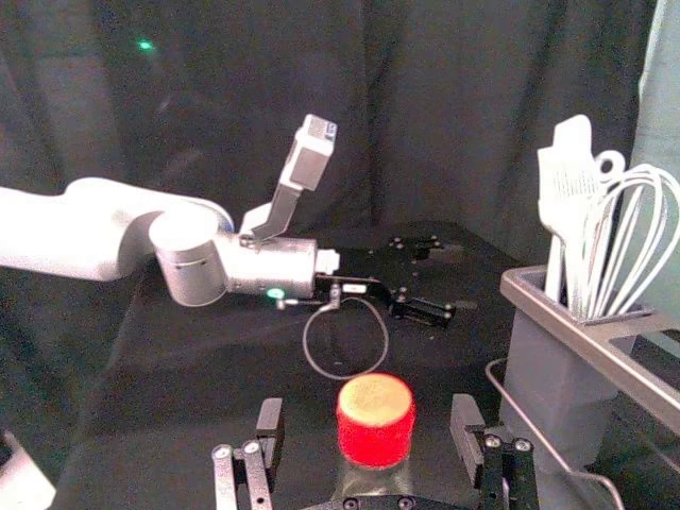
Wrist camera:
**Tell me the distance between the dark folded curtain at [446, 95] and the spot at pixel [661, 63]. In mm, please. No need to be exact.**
364

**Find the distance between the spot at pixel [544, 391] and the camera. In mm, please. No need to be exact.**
265

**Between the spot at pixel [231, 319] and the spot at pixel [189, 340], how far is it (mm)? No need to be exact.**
59

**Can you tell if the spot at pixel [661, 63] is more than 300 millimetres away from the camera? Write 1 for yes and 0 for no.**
1

